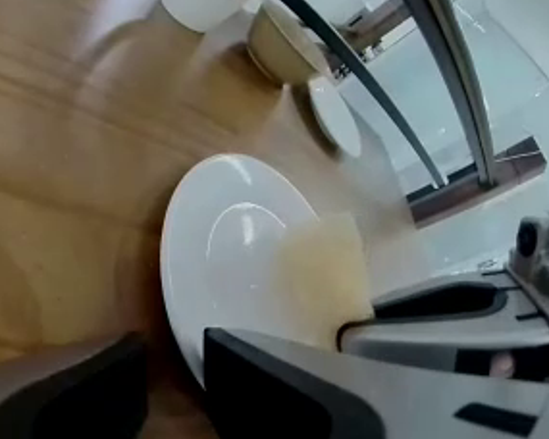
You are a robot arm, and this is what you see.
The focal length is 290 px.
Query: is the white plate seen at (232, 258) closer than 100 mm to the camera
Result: no
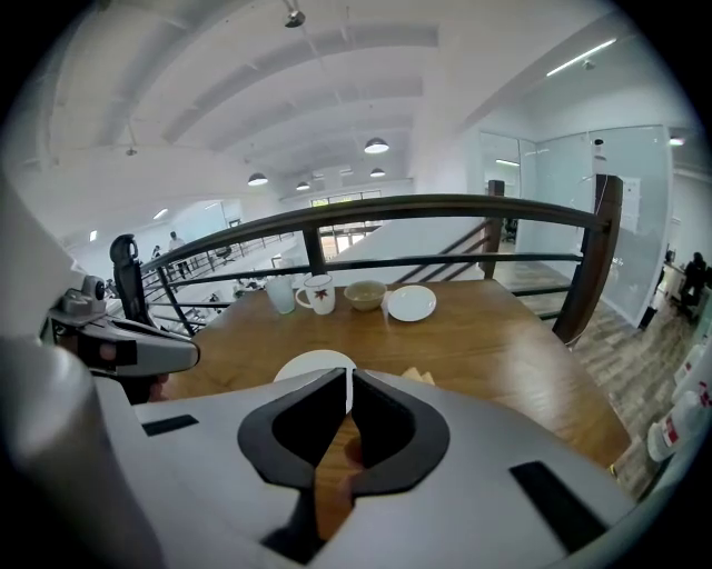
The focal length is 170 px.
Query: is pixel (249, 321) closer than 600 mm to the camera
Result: yes
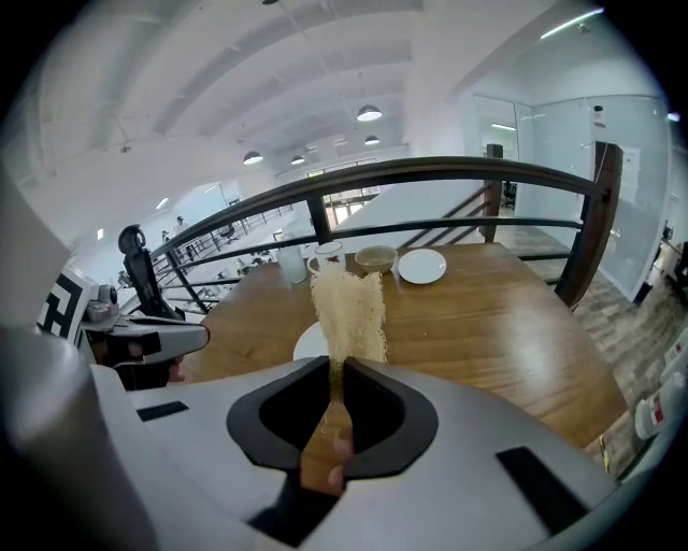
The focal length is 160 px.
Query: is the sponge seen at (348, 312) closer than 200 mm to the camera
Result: yes
